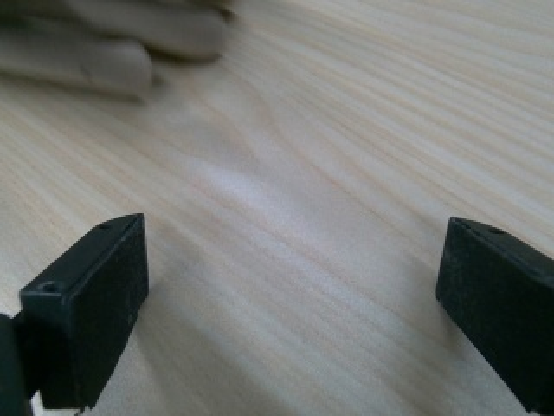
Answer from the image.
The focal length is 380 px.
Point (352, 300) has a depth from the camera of 10.6 centimetres.
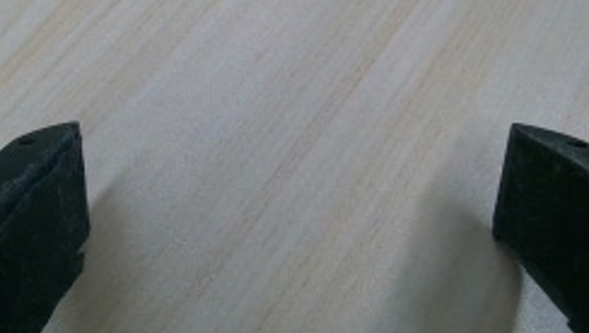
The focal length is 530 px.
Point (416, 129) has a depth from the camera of 12.1 centimetres.
